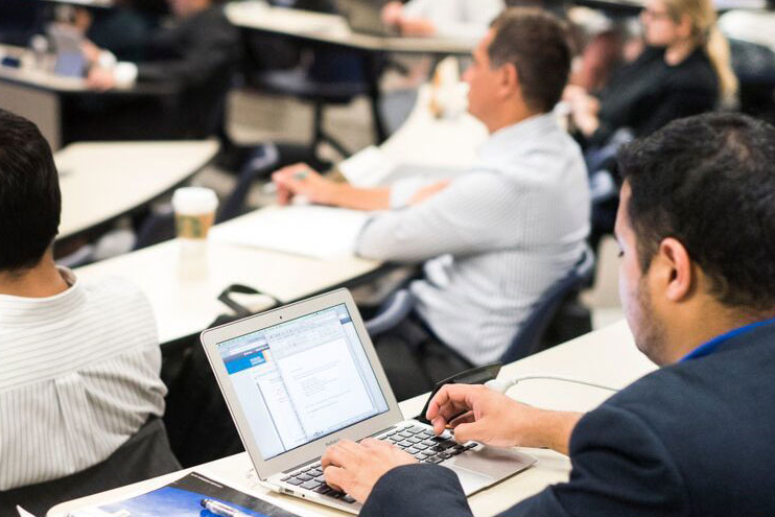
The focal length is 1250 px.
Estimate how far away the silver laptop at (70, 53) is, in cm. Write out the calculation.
Endpoints: (65, 24), (71, 77)
Physical span ≈ 24.0 cm
Span in the image = √((71 - 65)² + (77 - 24)²) = 53 px
Distance from the camera = focal length · physical span / span in the image = 1250 · 24.0 / 53 = 566.0 cm
